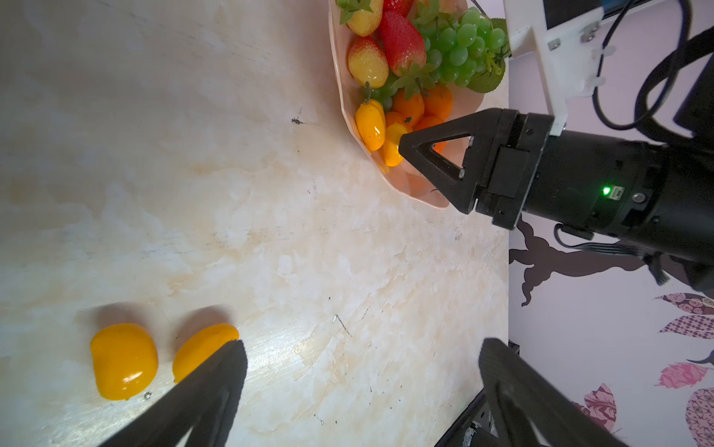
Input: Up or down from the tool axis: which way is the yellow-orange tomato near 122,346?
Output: down
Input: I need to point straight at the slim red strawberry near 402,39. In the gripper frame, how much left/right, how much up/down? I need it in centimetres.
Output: 4.0 right, 11.8 up
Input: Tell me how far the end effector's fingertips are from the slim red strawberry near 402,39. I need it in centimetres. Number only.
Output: 24.1
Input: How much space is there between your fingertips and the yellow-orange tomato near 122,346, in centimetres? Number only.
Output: 13.2
